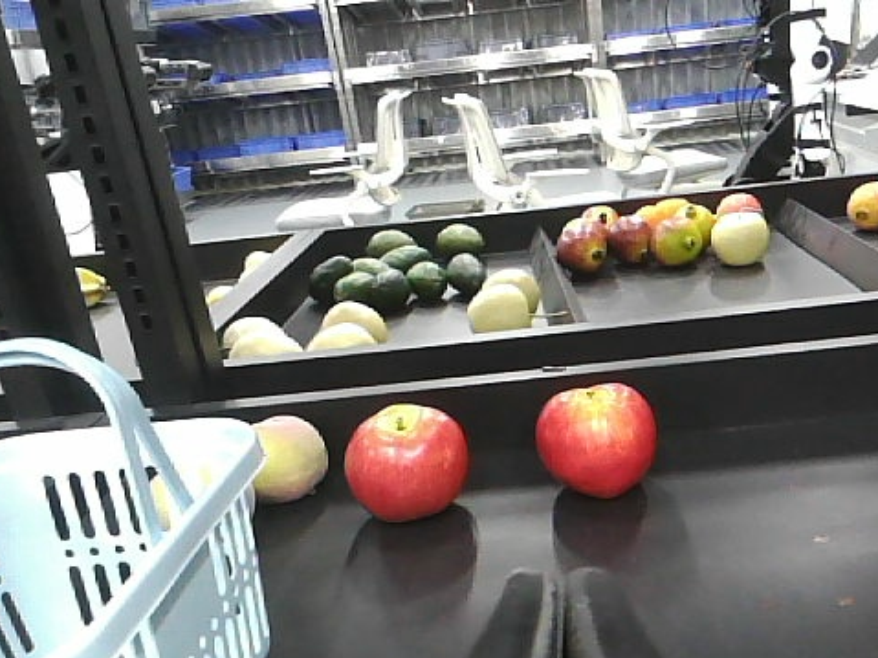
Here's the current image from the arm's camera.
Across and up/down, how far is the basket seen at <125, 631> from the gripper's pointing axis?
17.6 cm left, 14.8 cm down
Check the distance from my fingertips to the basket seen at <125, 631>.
Approximately 31.9 cm
